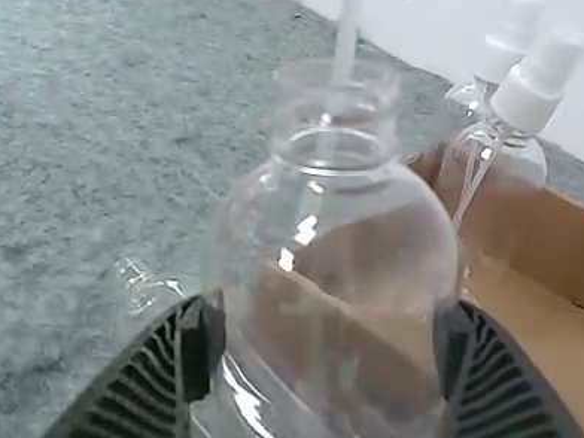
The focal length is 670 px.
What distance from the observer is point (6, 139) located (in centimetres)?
42.2

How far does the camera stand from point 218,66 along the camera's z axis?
54.7cm

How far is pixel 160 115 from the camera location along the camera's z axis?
18.74 inches

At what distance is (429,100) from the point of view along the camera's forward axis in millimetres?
597

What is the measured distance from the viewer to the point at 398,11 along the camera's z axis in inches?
25.23

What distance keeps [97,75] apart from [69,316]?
237 mm

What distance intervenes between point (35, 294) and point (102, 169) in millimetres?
108

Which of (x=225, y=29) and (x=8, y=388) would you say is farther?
(x=225, y=29)

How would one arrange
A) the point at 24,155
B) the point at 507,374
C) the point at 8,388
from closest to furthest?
the point at 507,374 < the point at 8,388 < the point at 24,155

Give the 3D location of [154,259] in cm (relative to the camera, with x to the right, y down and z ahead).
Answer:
(-7.1, 2.1, 36.0)

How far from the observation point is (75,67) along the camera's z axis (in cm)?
50.4

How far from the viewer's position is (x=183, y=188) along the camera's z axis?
0.42 m

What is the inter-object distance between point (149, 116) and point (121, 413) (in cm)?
39.5

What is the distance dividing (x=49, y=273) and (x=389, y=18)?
436mm

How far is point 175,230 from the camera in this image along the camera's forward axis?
15.12 inches

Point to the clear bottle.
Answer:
(328, 251)

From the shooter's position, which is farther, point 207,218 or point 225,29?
point 225,29

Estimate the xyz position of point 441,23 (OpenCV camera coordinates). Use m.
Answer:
(0.141, -0.185, 0.615)
